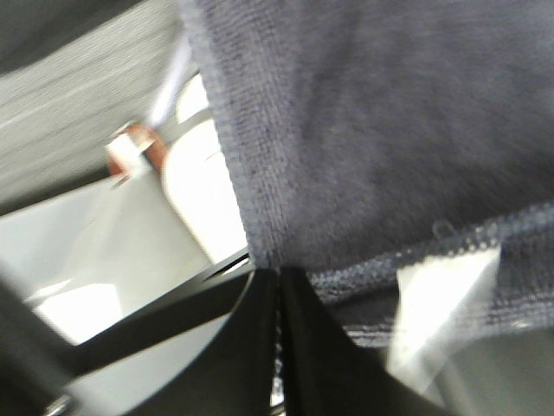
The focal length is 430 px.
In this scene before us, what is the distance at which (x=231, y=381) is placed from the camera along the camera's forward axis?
0.07 m

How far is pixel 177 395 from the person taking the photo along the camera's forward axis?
2.49 inches

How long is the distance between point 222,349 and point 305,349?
0.01 meters

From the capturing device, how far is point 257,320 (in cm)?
8.9

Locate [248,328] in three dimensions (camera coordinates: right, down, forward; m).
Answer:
(-0.005, 0.028, 0.086)

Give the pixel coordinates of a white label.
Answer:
(441, 299)

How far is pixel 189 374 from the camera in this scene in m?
0.07

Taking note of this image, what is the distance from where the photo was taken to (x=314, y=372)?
7.0 centimetres

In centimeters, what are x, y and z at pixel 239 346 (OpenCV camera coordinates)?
(-0.7, 2.9, 7.9)

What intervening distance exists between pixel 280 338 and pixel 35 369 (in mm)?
170

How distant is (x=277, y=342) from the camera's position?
10.2 cm

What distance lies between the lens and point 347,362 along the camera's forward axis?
74 millimetres

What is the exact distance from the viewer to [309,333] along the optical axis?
0.08 m
